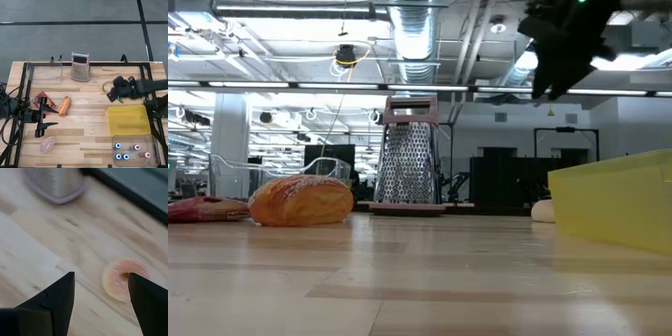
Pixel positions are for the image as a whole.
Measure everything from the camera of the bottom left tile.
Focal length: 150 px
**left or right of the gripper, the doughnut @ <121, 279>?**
Should be right.

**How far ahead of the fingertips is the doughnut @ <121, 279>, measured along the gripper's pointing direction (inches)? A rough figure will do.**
About 6 in along the axis.

